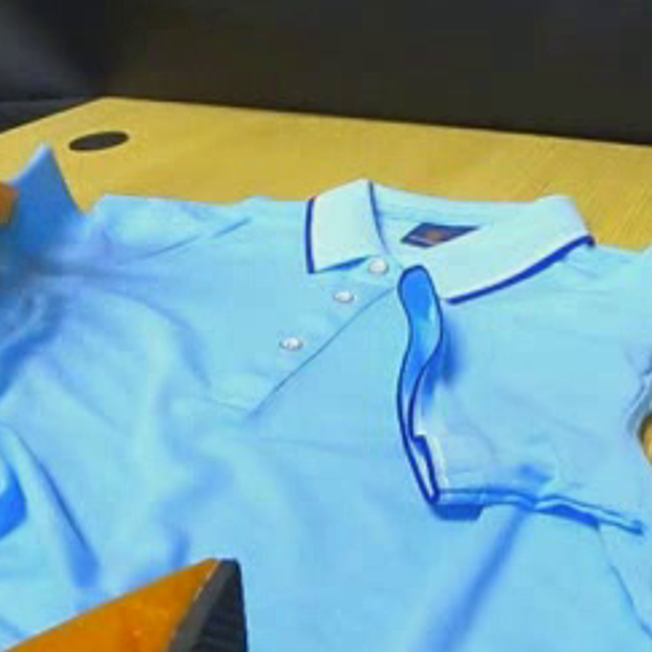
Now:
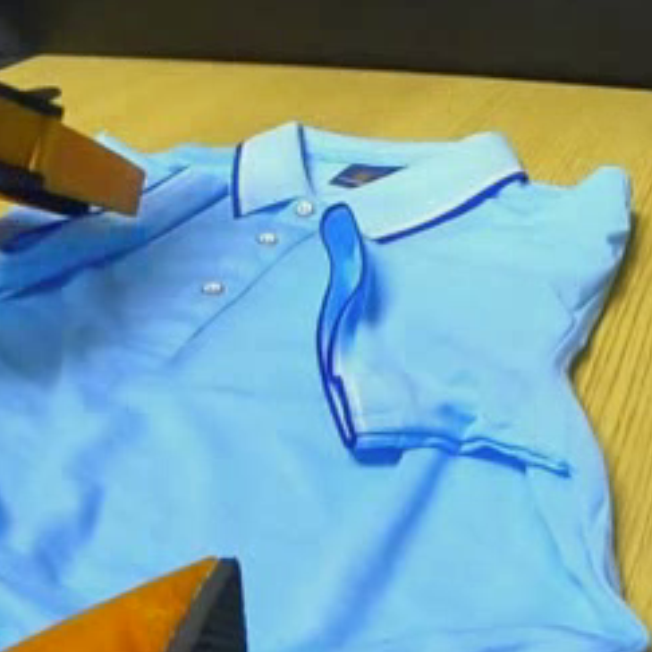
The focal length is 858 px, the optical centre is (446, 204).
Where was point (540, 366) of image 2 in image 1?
[612, 428]
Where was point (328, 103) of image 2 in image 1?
[397, 159]
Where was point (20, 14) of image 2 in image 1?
[84, 59]
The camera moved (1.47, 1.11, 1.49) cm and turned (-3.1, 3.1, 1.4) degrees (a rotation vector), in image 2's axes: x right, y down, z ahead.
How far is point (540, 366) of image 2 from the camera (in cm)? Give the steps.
In image 1: (612, 428)
Lens distortion: too large to triangulate
Depth ≈ 29.5 cm
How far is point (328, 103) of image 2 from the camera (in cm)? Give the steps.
In image 1: (397, 159)
Lens distortion: too large to triangulate
Depth ≈ 64.0 cm
